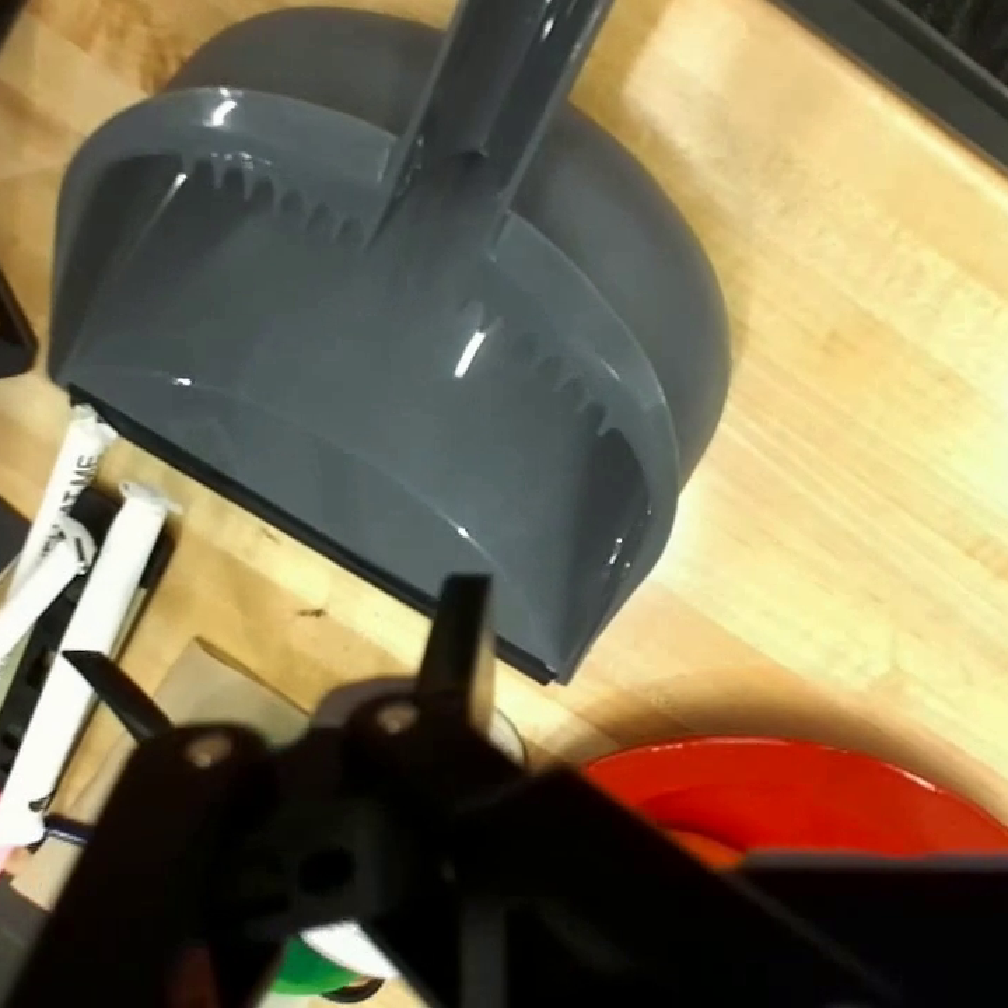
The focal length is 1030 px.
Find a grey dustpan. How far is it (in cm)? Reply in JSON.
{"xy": [364, 322], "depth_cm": 35.6}
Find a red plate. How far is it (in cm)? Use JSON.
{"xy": [801, 783], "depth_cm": 40.7}
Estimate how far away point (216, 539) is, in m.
0.428
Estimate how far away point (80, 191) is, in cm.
29.2
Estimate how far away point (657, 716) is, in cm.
43.1
